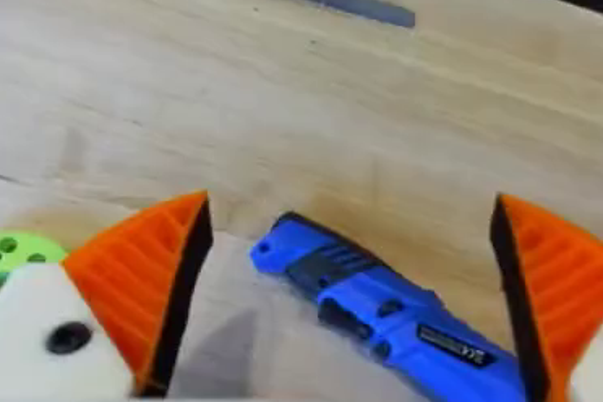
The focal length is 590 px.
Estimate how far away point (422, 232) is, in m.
0.432
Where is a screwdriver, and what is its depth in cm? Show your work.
Position in the image: (397, 321)
Edges: (381, 361), (430, 293)
Size in the image = √((430 − 381)² + (361 − 293)²) = 84 px
Physical size ≈ 5.2 cm
Distance from the camera = focal length × physical size ÷ size in the image = 590 × 5.2 ÷ 84 = 36.5 cm
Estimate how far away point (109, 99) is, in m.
0.422
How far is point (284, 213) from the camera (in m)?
0.414
